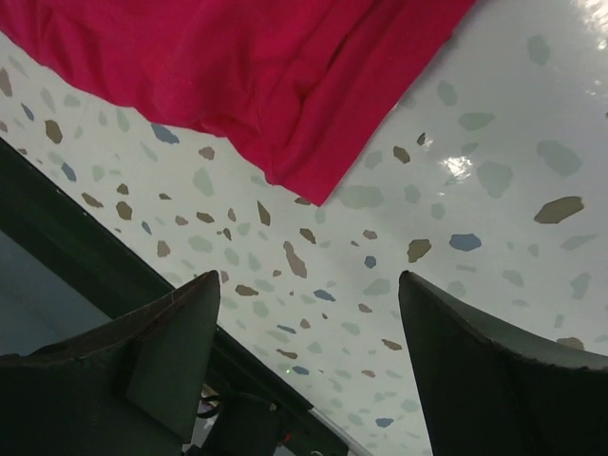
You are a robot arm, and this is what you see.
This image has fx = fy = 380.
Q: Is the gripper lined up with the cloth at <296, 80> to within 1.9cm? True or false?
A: false
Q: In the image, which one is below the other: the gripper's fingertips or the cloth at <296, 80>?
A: the gripper's fingertips
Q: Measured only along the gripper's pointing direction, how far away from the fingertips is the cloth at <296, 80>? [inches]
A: 3.0in
